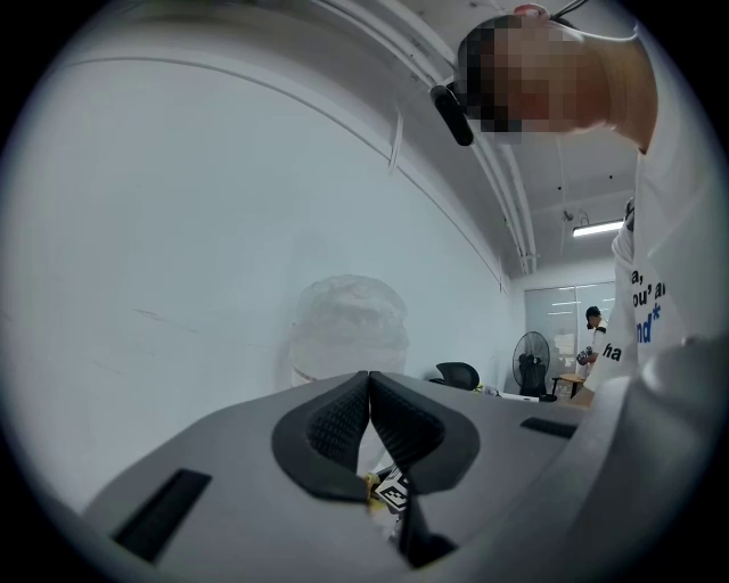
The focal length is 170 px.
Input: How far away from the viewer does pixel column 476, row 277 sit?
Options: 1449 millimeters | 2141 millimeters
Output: 1449 millimeters
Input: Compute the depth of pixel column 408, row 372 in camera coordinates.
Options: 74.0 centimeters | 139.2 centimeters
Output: 74.0 centimeters
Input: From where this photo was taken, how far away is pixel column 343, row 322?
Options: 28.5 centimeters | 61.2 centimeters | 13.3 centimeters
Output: 28.5 centimeters
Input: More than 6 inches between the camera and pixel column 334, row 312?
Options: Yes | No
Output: Yes
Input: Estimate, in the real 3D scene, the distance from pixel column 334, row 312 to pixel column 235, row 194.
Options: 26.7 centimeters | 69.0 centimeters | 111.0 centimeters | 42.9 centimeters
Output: 42.9 centimeters
